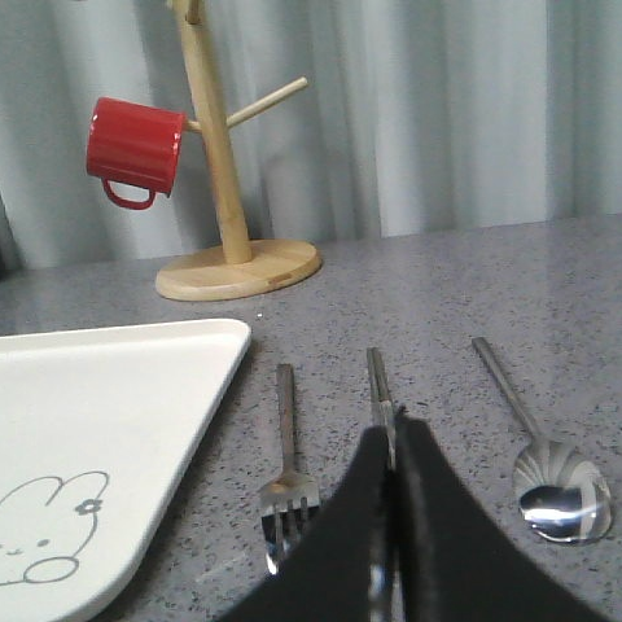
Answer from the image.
**How does the spoon handle located at (480, 342) compare with the fork located at (289, 498) in distance from the camera? Choose closer or farther.
1. farther
2. closer**
1

**Which way must the white plate located at (93, 417) move to reach the spoon handle located at (480, 342), left or right?
1. left
2. right**
2

**Are the fingertips left or right of the fork located at (289, 498) from this viewpoint?
1. right
2. left**
1

**If you start at the fork located at (289, 498) and move toward the spoon handle located at (480, 342) in the picture, do you go down or up?
1. up
2. down**
1

